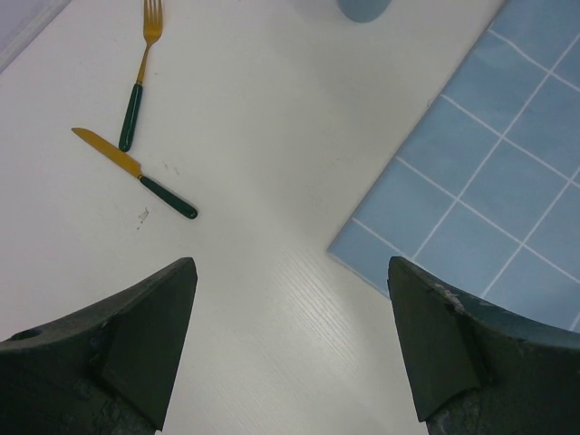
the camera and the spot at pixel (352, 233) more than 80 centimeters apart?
nope

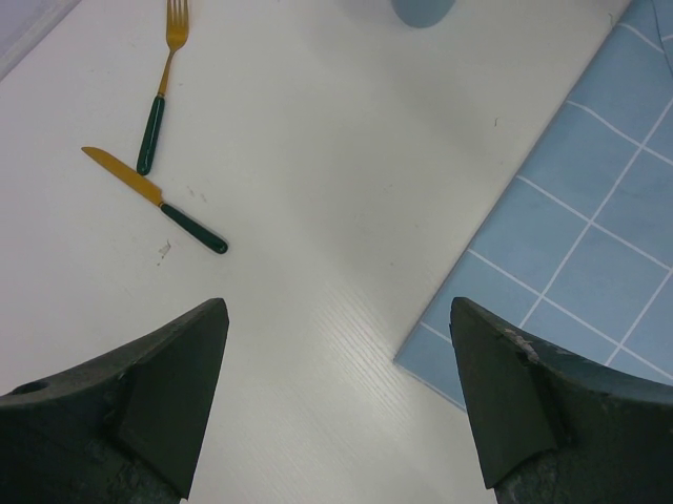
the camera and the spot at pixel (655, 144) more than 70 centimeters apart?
nope

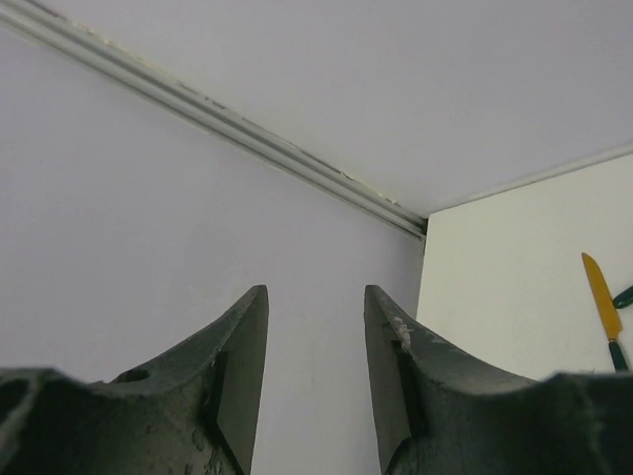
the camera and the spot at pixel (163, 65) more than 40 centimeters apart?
yep

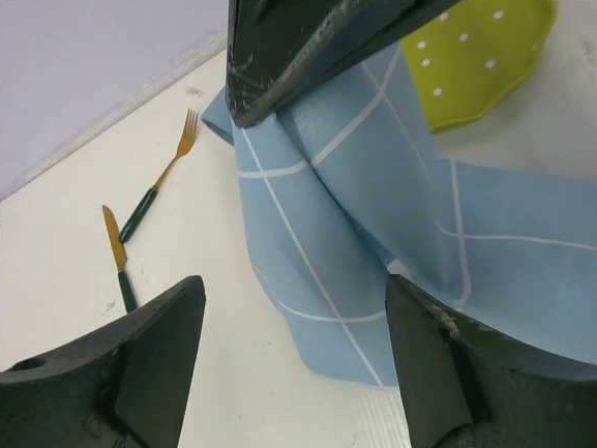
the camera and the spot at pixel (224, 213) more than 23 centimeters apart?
yep

